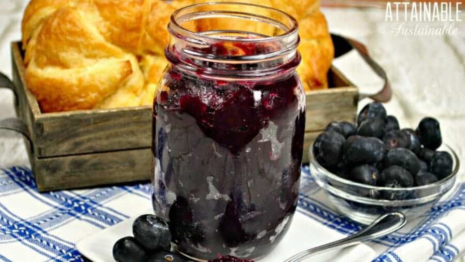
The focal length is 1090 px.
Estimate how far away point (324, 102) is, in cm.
72.2
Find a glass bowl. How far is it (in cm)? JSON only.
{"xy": [381, 196], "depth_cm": 64.2}
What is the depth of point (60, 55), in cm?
68.6
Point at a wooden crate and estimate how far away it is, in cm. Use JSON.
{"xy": [127, 135], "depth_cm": 68.7}
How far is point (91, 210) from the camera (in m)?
0.67
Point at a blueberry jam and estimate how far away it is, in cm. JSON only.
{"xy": [228, 135], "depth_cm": 56.1}
